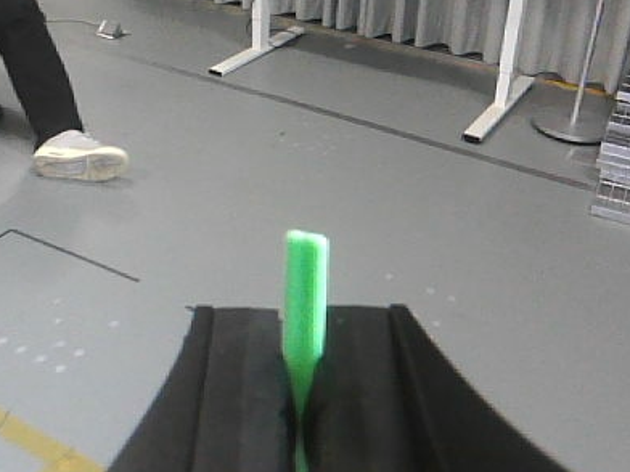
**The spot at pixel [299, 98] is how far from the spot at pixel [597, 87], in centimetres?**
115.6 centimetres

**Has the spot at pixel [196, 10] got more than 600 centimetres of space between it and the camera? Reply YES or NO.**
NO

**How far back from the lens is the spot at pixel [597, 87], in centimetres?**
303.7 centimetres

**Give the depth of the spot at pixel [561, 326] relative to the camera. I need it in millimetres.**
1824 millimetres

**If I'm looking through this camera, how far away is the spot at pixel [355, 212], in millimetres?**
2185 millimetres

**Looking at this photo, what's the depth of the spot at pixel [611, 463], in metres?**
1.499 metres

